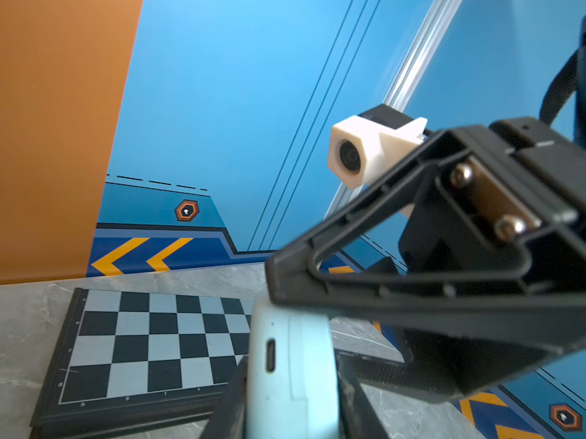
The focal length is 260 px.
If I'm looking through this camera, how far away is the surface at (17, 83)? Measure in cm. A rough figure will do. 28 centimetres
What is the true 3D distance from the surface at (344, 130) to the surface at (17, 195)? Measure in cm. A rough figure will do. 41 centimetres
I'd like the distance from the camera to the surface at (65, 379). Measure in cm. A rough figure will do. 26 centimetres
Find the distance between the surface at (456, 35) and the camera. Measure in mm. 649 millimetres
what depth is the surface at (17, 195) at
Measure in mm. 328 millimetres
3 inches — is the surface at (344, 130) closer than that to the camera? nope
